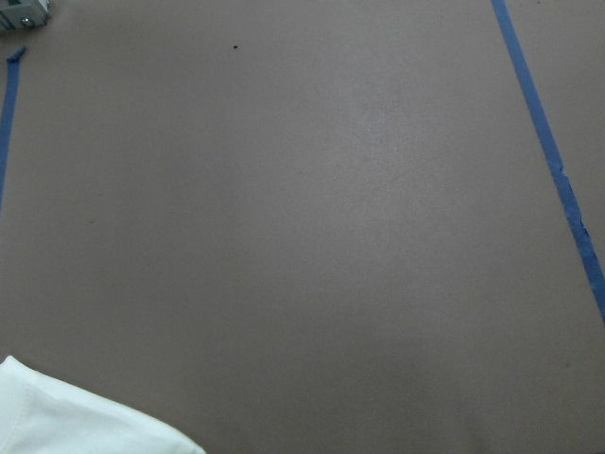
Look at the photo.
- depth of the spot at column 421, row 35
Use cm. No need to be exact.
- The camera is 35 cm from the spot at column 421, row 35.
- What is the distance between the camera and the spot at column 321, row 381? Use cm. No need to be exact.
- About 26 cm.
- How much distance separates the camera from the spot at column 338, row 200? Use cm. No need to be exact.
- 30 cm from the camera.
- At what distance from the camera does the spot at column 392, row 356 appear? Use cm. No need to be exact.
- The depth is 26 cm.
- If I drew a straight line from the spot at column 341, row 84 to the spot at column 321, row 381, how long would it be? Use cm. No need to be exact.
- Looks like 22 cm.
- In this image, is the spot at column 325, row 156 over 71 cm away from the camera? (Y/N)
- N
